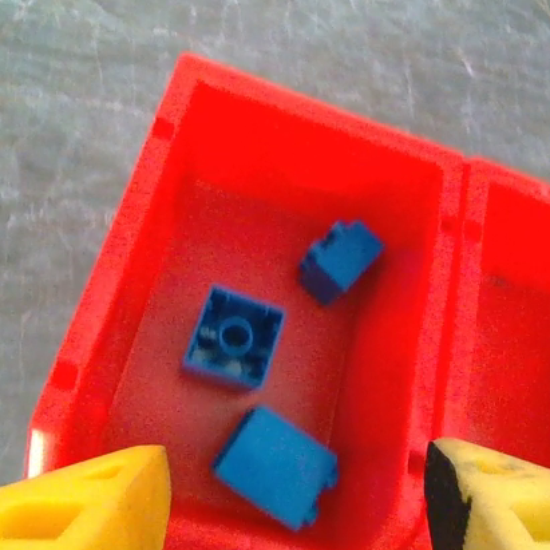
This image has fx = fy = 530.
Q1. Does the small blue brick at 272,463 measure less than 0.1 m from side to side? Yes or no?
A1. yes

Q2. Looking at this photo, what's the depth of the small blue brick at 272,463? I need it in m. Use a full sentence.
A2. From the look of it, the small blue brick at 272,463 is 0.201 m from the camera.

